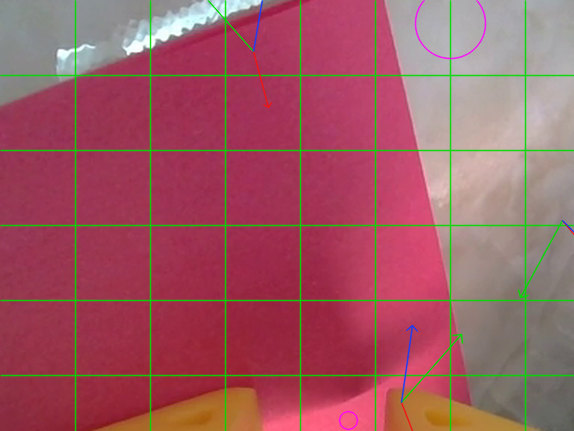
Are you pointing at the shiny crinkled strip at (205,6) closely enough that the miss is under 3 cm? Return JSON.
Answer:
{"estimate": false}
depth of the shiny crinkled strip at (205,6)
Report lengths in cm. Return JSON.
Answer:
{"estimate_cm": 7.3}
